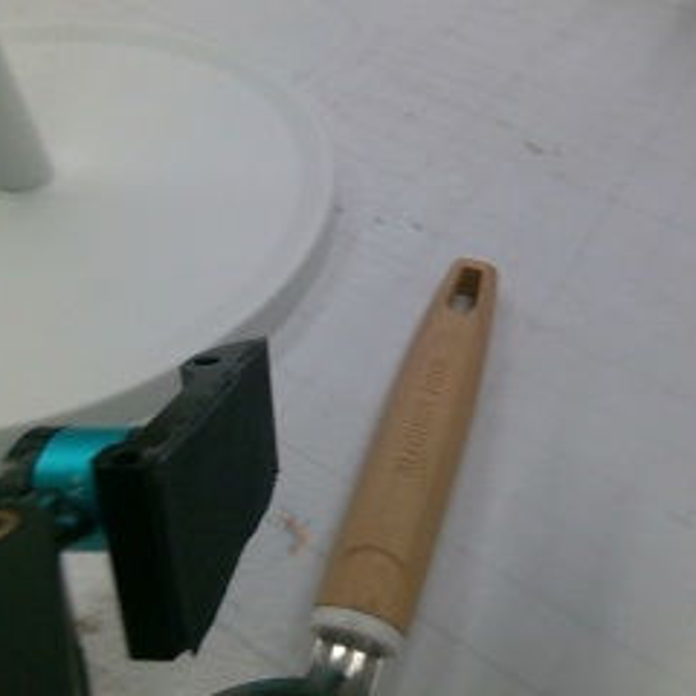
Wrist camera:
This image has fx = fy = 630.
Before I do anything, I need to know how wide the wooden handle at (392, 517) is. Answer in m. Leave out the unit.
0.021
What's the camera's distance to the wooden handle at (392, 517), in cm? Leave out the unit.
14.3
